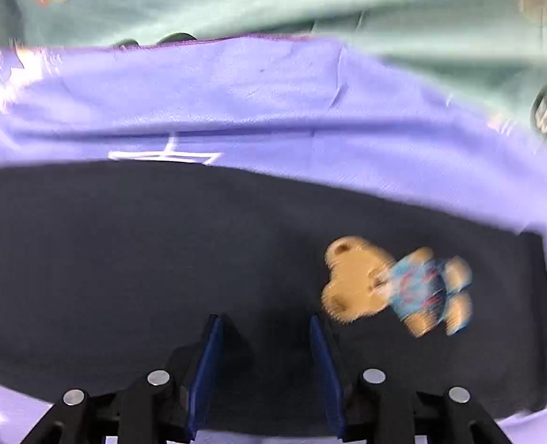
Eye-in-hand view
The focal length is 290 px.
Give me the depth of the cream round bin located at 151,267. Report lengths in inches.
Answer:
not in view
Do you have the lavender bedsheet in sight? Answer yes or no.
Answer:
yes
